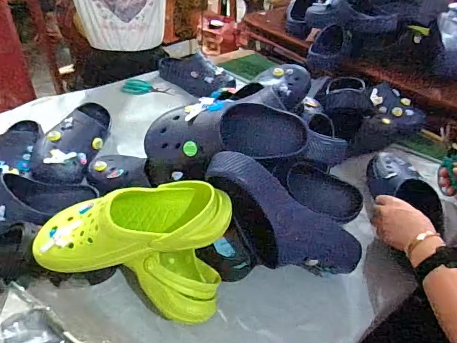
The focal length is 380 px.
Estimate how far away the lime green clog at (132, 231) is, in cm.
54.4
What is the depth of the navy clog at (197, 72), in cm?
113.0
